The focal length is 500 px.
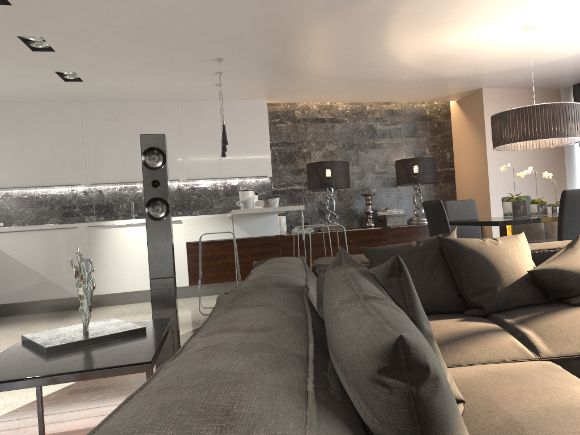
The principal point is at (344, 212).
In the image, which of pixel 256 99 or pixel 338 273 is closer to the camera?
pixel 338 273

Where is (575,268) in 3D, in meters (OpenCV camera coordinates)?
(1.00, 0.24, 2.17)

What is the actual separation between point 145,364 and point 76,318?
4.66m

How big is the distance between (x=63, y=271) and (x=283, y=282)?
5.12 meters

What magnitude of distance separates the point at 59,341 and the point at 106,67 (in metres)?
4.18

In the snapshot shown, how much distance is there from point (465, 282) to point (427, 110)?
5.86 metres

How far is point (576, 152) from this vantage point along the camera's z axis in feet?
24.1

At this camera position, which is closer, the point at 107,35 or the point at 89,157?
the point at 107,35

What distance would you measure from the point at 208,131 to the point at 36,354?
541 centimetres

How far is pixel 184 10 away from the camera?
3734mm

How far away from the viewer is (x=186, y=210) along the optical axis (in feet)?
22.1

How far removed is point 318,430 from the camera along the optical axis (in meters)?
0.56

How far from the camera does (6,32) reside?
12.8 feet

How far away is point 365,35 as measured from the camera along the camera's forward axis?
14.8 feet

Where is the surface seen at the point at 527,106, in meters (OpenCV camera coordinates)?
(1.57, -0.91, 4.26)

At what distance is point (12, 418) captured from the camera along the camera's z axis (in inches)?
97.0

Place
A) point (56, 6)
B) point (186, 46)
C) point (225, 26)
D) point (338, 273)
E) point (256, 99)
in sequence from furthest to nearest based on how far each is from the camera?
point (256, 99) > point (186, 46) > point (225, 26) > point (56, 6) > point (338, 273)

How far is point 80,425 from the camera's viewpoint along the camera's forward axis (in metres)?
2.31

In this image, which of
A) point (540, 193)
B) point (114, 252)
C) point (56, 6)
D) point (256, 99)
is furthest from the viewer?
point (540, 193)

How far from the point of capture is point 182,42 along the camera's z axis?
4376 mm

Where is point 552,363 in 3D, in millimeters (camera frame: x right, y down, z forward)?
(640, 467, 1536)

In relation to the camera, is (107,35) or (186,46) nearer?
(107,35)

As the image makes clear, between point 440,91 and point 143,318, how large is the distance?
4.73 meters
